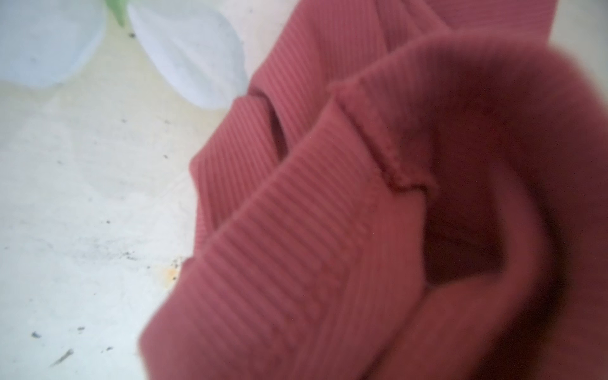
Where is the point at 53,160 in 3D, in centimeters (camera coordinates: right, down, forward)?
(-9.0, -1.4, 7.8)

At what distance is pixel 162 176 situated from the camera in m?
0.09

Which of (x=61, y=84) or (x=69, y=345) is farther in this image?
(x=69, y=345)

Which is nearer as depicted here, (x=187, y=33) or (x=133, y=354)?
(x=187, y=33)

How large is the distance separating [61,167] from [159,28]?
0.198 feet

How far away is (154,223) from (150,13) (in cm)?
7.2

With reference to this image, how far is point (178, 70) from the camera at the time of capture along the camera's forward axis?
79 millimetres

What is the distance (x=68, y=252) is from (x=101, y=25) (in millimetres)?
81

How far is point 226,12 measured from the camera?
7.8cm

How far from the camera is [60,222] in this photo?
3.28 inches

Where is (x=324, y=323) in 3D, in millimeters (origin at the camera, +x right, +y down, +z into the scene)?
(5, 24, 44)

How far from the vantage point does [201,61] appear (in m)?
0.08

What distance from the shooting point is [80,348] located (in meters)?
0.10

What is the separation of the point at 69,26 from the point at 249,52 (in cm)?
5.8

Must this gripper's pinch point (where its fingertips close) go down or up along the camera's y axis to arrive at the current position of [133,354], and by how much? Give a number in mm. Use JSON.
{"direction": "down", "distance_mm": 18}

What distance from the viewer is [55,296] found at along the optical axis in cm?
8.9

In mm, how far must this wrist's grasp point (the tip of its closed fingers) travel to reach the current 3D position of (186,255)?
56

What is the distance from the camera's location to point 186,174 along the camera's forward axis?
0.287 ft

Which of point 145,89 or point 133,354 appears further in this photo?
point 133,354

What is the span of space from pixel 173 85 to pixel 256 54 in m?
0.03

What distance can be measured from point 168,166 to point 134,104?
0.02 meters

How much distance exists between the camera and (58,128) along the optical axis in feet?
0.25

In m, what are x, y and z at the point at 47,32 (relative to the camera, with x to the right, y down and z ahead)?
(-0.082, -0.052, 0.070)

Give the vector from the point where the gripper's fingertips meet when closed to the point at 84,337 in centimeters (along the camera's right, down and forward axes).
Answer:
(-9.5, 0.7, 0.0)
